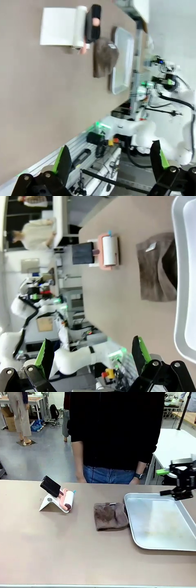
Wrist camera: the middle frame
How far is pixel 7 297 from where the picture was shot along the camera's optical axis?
4904 millimetres

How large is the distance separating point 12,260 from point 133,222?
5.635 meters

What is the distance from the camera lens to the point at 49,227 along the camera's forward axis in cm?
202.9

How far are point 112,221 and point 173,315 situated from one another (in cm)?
42.1

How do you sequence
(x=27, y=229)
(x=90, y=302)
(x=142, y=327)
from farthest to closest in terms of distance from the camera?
(x=27, y=229)
(x=90, y=302)
(x=142, y=327)

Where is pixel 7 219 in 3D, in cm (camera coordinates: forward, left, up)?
(449.1, 344.4, 292.9)

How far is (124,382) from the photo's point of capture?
0.808 m

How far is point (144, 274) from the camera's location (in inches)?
15.84

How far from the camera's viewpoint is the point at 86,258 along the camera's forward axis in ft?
1.820

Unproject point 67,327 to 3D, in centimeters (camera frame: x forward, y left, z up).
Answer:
(234.1, 48.9, -54.0)

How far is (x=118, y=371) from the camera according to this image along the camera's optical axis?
0.860m

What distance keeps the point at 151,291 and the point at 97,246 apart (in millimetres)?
282

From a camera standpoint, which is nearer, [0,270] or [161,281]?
[161,281]

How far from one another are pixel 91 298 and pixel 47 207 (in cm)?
528.3

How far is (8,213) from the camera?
445.2 cm

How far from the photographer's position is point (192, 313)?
0.913 ft

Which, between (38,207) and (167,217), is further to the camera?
(38,207)

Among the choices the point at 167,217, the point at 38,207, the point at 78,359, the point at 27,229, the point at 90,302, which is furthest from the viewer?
the point at 38,207

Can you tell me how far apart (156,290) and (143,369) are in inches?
11.86

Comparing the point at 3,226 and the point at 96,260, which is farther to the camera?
the point at 3,226

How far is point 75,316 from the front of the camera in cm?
229.6

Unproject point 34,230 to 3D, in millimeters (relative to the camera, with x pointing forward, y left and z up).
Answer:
(1960, 944, 965)

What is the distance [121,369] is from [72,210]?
3818 millimetres
